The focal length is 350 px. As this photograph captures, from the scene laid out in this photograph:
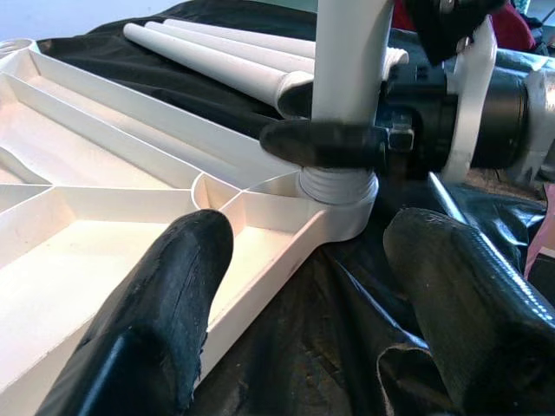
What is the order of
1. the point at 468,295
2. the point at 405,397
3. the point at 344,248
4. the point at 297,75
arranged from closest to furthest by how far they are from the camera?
the point at 468,295 → the point at 405,397 → the point at 344,248 → the point at 297,75

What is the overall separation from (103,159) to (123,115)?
0.218 ft

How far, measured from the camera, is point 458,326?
0.068 m

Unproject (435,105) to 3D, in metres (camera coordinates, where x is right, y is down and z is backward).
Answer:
(0.072, -0.049, -0.165)

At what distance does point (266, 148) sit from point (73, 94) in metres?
0.275

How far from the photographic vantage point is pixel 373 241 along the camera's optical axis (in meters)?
0.218

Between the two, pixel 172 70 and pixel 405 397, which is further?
pixel 172 70

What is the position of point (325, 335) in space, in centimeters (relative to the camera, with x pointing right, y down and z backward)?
(2.0, 6.2, -17.0)

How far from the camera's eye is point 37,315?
0.182 metres

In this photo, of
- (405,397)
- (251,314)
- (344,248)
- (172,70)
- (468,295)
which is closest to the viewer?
(468,295)

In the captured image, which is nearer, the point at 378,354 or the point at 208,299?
the point at 208,299

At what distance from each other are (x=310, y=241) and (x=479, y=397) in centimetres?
13.9

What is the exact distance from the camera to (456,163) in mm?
170

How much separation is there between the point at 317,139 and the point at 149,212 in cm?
12.2

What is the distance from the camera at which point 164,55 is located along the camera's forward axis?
449 mm

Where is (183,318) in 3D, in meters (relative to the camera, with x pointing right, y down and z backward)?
(-0.019, 0.021, -0.065)

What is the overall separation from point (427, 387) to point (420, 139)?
112 millimetres

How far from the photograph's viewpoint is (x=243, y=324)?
6.81 inches

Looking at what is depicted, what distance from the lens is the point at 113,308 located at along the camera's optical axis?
5.9 centimetres

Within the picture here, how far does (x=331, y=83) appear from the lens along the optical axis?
170 millimetres

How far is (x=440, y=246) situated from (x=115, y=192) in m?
0.208

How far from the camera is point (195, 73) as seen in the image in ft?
1.372
